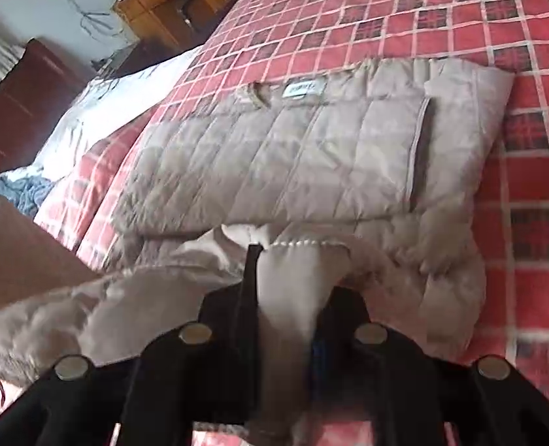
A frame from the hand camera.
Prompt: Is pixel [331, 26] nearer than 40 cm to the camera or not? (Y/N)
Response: N.

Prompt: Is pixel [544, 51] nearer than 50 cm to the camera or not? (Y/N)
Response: Y.

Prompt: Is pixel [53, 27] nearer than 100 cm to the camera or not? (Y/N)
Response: N.

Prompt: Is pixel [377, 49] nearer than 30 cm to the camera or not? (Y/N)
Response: N.

